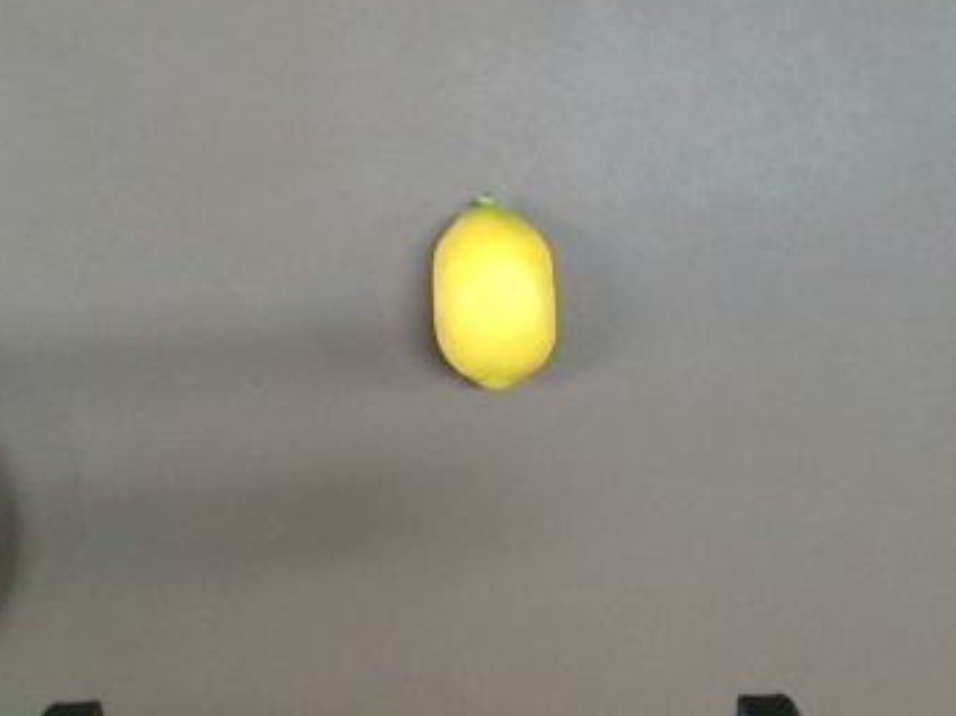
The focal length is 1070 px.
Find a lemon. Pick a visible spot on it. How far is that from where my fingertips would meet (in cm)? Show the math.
Where the fingertips would meet: pixel (425, 712), depth ≈ 16.4 cm
Lemon: pixel (493, 255), depth ≈ 48.5 cm
Ahead = object depth − fingertip depth = 48.5 − 16.4 = 32.1 cm
Right of the fingertips ≈ 1.0 cm
Down from the fingertips ≈ -9.0 cm
Straight-line distance = √(ahead² + right² + down²) = √(32.1² + 1.0² + (-9.0)²) = 33.4 cm
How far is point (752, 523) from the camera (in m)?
0.558
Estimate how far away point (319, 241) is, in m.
0.545
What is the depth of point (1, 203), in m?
0.545
